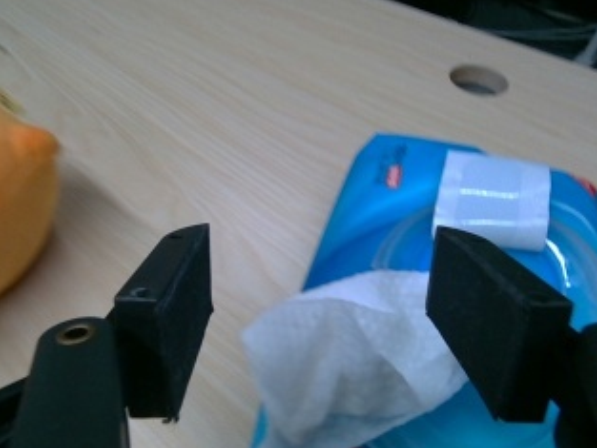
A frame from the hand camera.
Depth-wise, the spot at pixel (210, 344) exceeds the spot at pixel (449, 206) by 0.044 m.
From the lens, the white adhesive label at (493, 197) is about 0.158 m away.
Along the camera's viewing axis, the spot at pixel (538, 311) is 0.068 m out.
